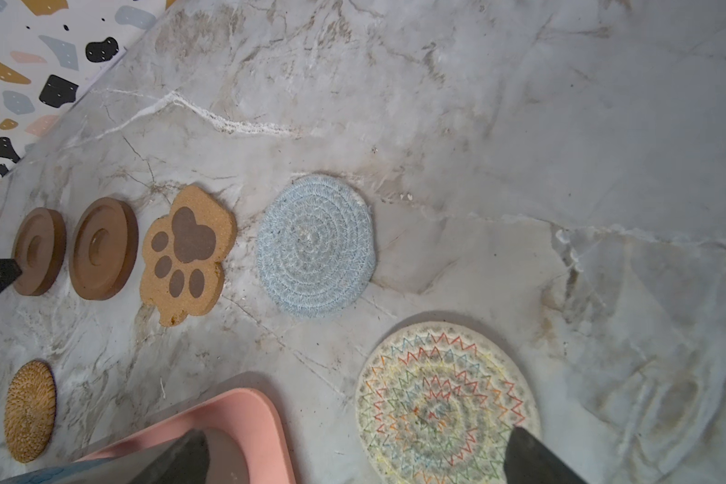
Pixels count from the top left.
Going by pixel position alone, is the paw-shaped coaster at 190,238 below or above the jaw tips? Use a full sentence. In the 2D image, the paw-shaped coaster at 190,238 is above the jaw tips.
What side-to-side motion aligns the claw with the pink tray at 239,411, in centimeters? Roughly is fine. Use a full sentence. To line the gripper up with the pink tray at 239,411, it needs to move 9cm to the left.
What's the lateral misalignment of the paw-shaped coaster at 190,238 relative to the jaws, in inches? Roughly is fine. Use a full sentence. Measured left/right from the fingertips, the paw-shaped coaster at 190,238 sits 6in to the left.
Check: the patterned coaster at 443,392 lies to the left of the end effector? No
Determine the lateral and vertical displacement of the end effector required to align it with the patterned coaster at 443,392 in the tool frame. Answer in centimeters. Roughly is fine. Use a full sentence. To line the gripper up with the patterned coaster at 443,392 in its own frame, it should move 5cm to the right and 6cm down.
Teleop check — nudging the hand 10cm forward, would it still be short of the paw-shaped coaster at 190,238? Yes
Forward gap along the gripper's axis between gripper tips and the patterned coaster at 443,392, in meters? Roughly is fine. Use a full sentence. Along where the gripper points, the separation between its tips and the patterned coaster at 443,392 is 0.07m.
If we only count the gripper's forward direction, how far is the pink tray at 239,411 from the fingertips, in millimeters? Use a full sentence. The approach depth from the fingertips to the pink tray at 239,411 is about 107mm.
